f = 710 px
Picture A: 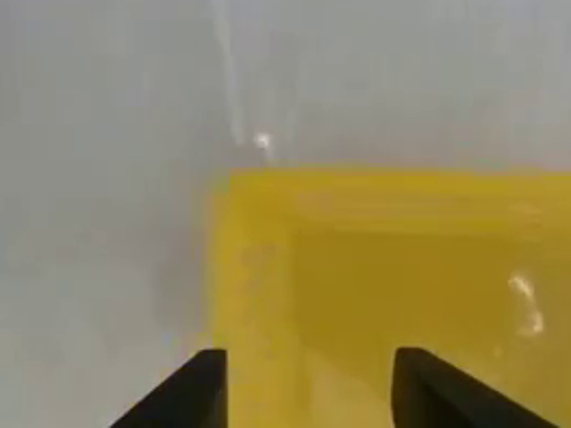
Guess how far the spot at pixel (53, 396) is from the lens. 21.5 cm.
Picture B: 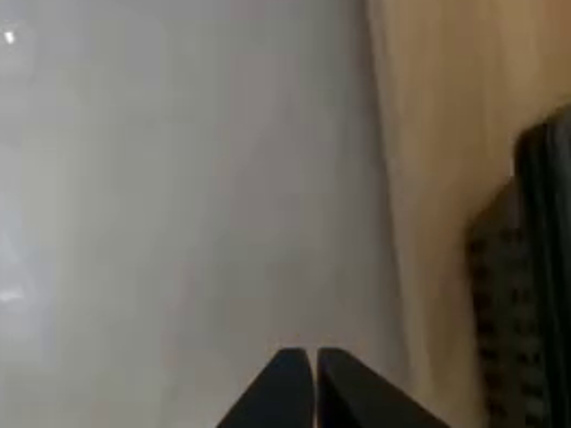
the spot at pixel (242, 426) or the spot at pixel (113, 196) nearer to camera The spot at pixel (242, 426).
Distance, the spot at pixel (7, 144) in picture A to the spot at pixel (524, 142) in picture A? 15.2 cm.
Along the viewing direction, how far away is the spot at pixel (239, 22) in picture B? 24.8 cm.
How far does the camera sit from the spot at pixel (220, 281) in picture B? 23.1 cm.
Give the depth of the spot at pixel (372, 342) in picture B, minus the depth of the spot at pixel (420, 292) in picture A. 3.3 cm.
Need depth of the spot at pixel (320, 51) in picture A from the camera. 20.7 cm.
